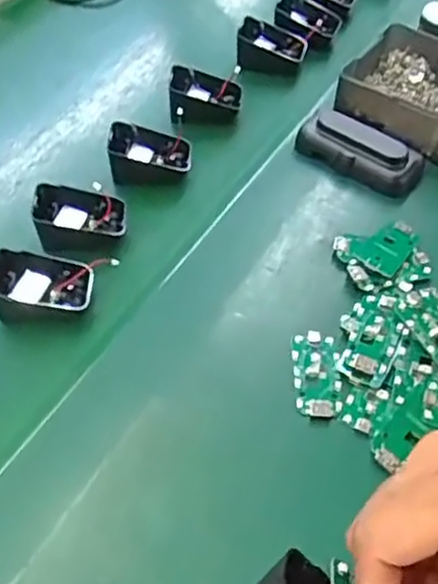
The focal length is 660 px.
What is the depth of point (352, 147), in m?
0.543
